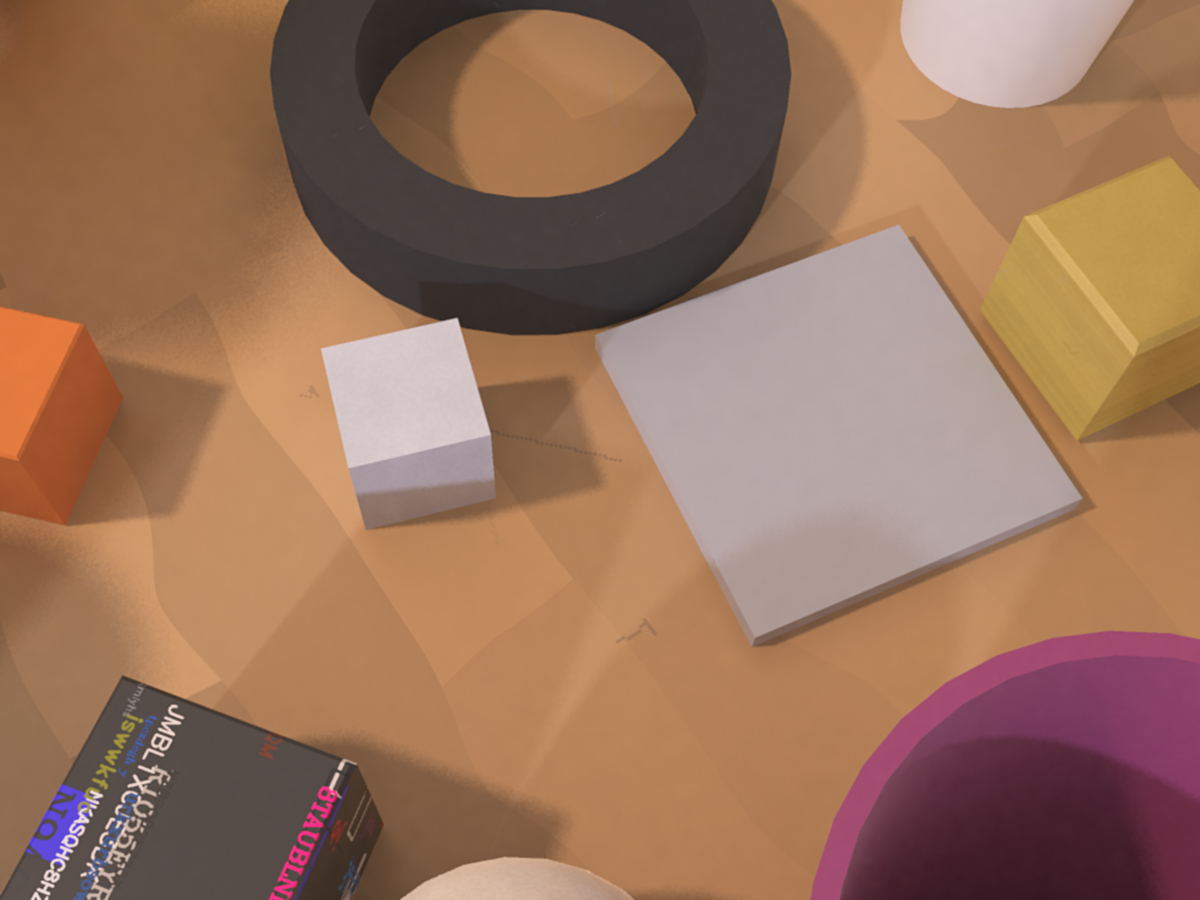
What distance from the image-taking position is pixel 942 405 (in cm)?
28.8

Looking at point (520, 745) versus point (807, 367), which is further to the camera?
point (807, 367)

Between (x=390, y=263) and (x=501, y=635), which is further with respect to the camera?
(x=390, y=263)

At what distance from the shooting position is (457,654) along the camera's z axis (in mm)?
265

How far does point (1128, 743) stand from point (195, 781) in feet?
0.43

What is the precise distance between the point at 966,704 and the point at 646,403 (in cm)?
13.5

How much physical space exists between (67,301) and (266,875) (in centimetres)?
14.7

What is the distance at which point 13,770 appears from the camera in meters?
0.25

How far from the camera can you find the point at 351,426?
0.26 m

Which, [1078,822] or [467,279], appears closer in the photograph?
[1078,822]

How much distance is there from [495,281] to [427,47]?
3.34 inches

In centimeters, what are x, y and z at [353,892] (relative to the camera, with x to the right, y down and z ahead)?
(-4.2, 7.6, 24.3)

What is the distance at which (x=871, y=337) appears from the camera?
0.29 metres

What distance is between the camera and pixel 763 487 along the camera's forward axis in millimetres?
278

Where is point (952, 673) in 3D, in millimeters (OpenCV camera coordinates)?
(66, 42, 266)

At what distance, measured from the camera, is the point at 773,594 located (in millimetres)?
267

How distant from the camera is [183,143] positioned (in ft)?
1.05
